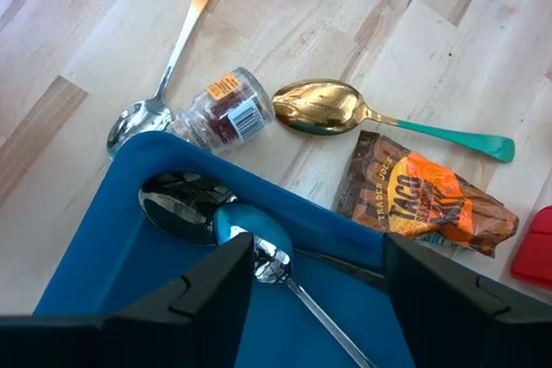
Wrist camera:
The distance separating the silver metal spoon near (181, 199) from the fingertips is 4.0 inches.
